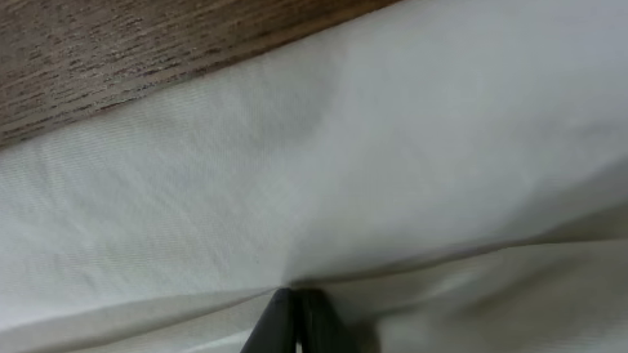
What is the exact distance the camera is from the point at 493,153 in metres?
0.078

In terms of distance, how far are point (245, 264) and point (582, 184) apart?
7.2 centimetres

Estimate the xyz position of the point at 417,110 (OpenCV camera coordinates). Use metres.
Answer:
(0.019, -0.013, 0.079)

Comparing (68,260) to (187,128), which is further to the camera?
(68,260)

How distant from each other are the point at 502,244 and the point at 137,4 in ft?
0.289

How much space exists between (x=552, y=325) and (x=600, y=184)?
0.100 ft

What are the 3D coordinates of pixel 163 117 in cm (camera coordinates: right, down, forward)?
(-3.3, -1.3, 9.1)

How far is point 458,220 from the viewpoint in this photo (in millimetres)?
84

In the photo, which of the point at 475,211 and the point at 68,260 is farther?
the point at 68,260

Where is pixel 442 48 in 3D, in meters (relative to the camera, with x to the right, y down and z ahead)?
(0.023, -0.023, 0.073)

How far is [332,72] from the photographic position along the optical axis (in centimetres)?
7.9

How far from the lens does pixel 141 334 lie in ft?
0.378

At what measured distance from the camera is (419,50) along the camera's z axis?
0.074 meters

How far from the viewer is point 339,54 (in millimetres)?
77

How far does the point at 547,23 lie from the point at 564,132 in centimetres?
1.9

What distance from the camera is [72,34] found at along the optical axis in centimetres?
8.8

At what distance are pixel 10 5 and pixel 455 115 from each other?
0.098 m

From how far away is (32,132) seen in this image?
0.101 metres

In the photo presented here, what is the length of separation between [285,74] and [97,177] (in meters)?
0.055

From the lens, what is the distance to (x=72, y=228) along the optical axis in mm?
108

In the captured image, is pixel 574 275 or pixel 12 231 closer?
pixel 574 275
